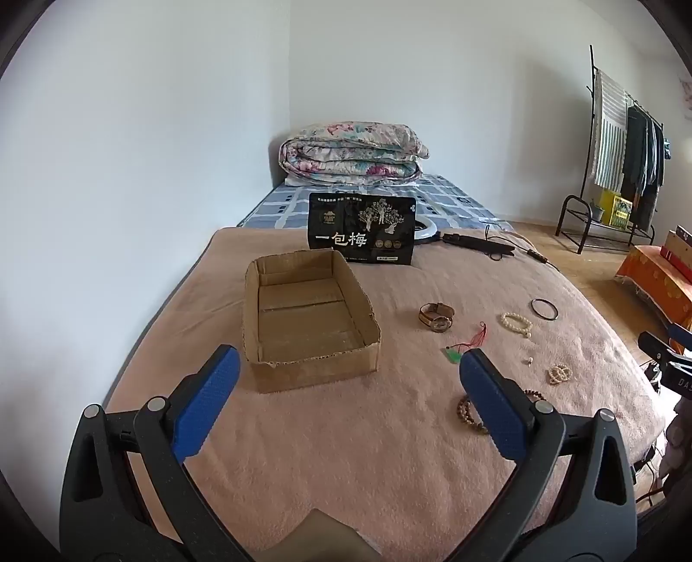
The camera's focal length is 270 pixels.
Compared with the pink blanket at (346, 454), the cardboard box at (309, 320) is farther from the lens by 18.3 centimeters.
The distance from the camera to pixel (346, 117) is 151.4 centimeters.
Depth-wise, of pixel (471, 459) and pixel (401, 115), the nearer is pixel (471, 459).
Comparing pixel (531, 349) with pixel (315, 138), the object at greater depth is pixel (315, 138).
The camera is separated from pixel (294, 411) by 29.0 centimeters.
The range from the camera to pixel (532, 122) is 143.6 centimeters.
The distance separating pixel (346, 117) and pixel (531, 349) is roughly 164.8 centimeters.
